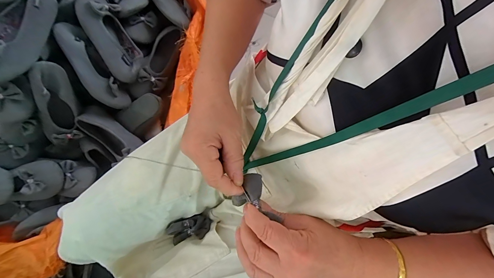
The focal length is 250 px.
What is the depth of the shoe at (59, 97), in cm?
61.2
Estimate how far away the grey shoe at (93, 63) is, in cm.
63.4
